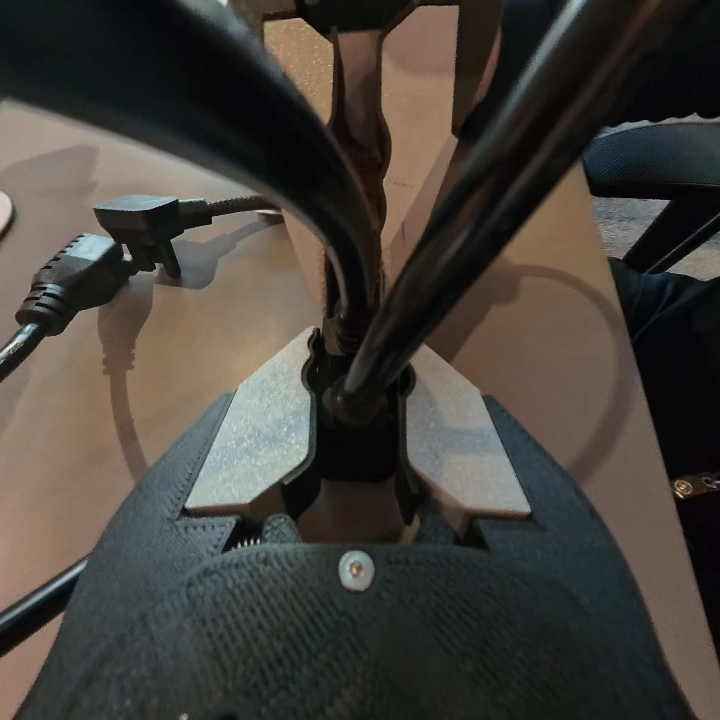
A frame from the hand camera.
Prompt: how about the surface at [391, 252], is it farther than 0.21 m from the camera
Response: No.

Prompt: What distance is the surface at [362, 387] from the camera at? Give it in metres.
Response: Approximately 0.077 m.

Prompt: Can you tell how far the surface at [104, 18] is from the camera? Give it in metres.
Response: I'd say 0.029 m.

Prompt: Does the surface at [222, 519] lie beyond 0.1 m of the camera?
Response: No.

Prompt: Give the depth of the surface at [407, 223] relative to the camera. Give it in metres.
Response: Close to 0.104 m.

